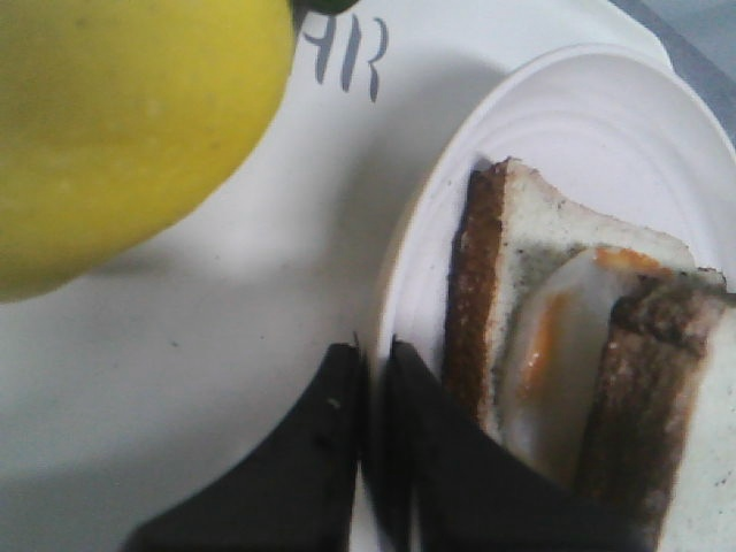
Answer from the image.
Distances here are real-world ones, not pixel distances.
The distance of pixel [324, 386] from pixel [648, 365] is about 7 cm.
Of pixel [648, 365] and pixel [112, 196], the more distant from the viewpoint is pixel [648, 365].
Between pixel [457, 462] and pixel [324, 386], the one closer to the camera is pixel [457, 462].
Pixel [175, 335] lies at roughly 13 cm from the camera.
The image puts pixel [107, 309] at a depth of 12 cm.
The camera is separated from pixel [349, 484] by 9 cm.
The Euclidean distance from pixel [175, 335] to pixel [112, 196] measures 6 cm.
